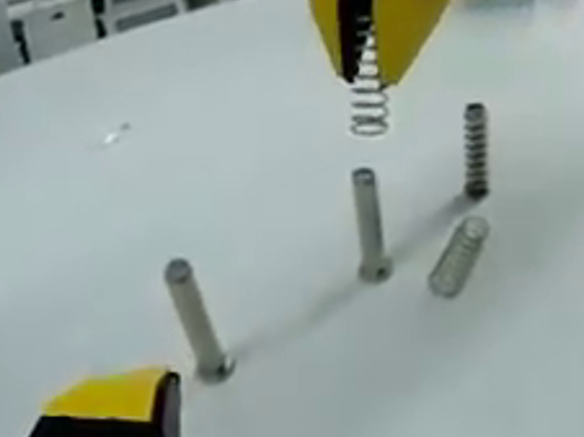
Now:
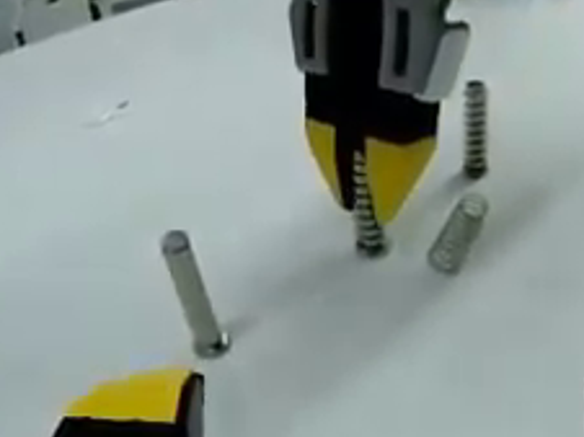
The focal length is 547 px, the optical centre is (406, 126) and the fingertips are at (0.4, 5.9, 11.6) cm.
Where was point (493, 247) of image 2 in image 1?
[495, 268]
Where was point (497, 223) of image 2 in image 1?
[498, 244]
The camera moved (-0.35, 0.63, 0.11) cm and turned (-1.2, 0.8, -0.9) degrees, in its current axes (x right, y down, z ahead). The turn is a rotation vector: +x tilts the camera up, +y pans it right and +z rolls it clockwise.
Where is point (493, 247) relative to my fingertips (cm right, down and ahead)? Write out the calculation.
Same point in image 1: (495, 268)
Lens distortion: too large to triangulate
Estimated depth ≈ 27.1 cm
Right of the camera ≈ 4.4 cm
Down from the camera ≈ 6.2 cm
Offset = (right, down, depth) - fingertips = (4.4, 6.2, 27.1) - (0.4, 5.9, 11.6) = (4.0, 0.3, 15.5) cm
If I closed now, would that point be between the fingertips? no
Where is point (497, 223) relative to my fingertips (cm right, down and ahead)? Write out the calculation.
Same point in image 1: (498, 244)
Lens distortion: too large to triangulate
Estimated depth ≈ 29.1 cm
Right of the camera ≈ 4.9 cm
Down from the camera ≈ 5.3 cm
Offset = (right, down, depth) - fingertips = (4.9, 5.3, 29.1) - (0.4, 5.9, 11.6) = (4.5, -0.6, 17.5) cm
If I closed now, would that point be between the fingertips? no
